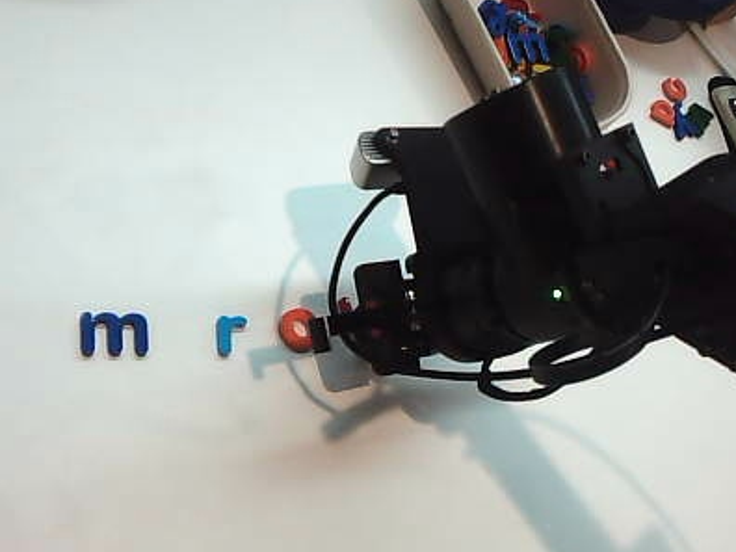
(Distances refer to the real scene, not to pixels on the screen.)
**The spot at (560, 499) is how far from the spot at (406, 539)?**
Roughly 11.6 centimeters in a straight line.

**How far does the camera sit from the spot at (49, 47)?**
Looks like 52.5 centimeters.

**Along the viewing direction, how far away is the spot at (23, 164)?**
49.1 centimeters or so.

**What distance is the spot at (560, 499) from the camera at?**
Estimated at 53.9 centimeters.

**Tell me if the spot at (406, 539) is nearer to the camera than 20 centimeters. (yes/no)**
No

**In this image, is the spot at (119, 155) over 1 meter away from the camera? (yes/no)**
No

